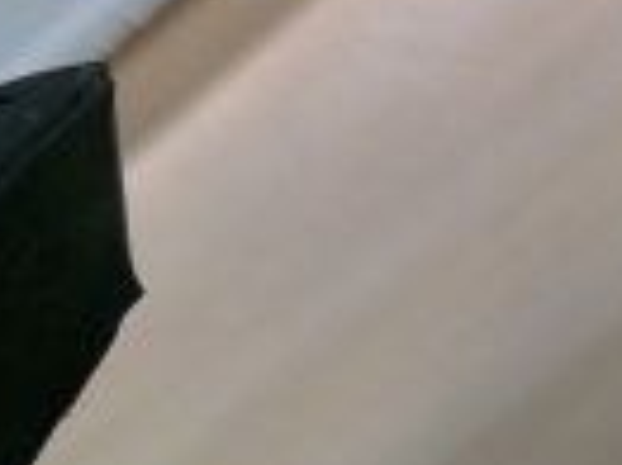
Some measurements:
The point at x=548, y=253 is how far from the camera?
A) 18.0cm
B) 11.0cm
A
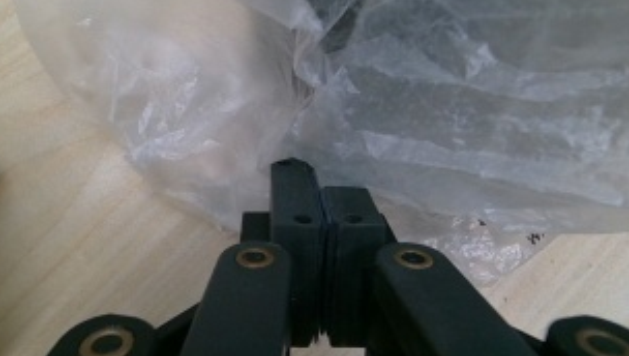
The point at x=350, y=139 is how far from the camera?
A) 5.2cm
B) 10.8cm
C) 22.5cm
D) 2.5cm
B
